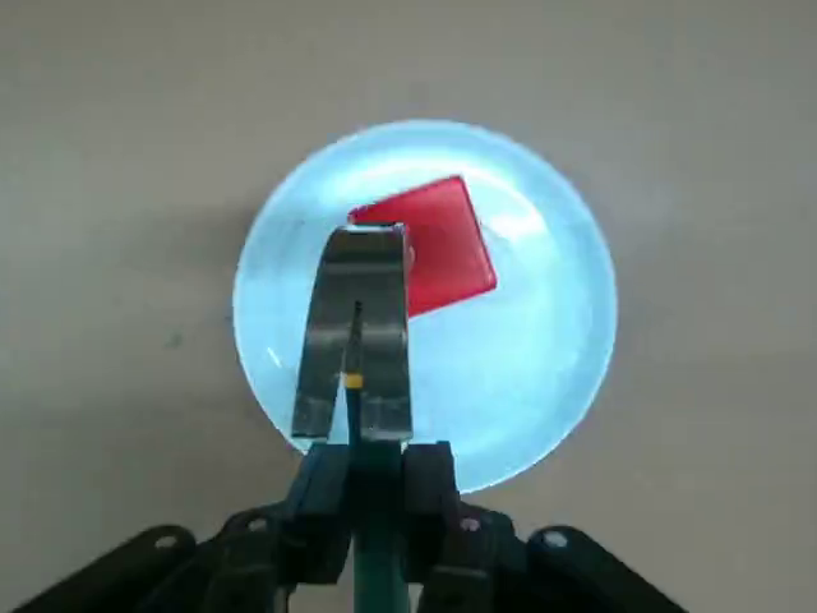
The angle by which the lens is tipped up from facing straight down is 9°.
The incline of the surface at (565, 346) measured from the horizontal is 14°.
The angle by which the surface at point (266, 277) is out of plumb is 67°.
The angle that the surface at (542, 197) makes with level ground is 25°.
